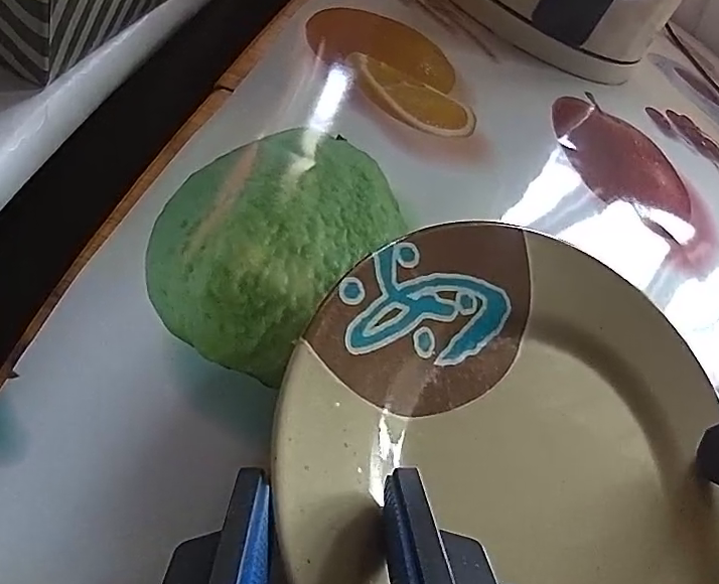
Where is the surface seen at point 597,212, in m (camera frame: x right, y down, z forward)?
(0.095, -0.032, 0.233)

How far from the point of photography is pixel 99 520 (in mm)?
115

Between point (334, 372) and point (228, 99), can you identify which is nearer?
point (334, 372)

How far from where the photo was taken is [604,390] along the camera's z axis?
169mm

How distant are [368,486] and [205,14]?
225 mm

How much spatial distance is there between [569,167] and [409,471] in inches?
6.76

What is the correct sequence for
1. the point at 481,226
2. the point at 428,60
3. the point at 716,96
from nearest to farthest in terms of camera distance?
the point at 481,226 < the point at 428,60 < the point at 716,96

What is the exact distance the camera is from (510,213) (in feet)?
0.69

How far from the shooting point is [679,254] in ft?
0.80

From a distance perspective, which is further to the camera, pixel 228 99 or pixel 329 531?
pixel 228 99

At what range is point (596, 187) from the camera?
0.24 metres

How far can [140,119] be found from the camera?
21.4 cm

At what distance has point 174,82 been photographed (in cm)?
23.1

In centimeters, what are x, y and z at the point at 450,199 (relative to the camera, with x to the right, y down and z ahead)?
(3.0, -3.1, 20.4)

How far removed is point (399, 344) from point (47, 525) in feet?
0.30

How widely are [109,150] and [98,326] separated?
0.294 feet

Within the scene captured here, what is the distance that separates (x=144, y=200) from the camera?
162 millimetres

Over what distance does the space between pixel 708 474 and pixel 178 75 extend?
23.9 centimetres

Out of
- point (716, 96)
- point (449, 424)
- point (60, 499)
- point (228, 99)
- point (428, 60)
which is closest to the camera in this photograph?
point (60, 499)

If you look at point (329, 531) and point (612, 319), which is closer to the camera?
point (329, 531)

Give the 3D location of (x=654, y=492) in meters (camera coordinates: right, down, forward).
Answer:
(0.086, 0.057, 0.158)

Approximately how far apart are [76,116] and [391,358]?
133 mm

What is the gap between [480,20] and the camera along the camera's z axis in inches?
11.51
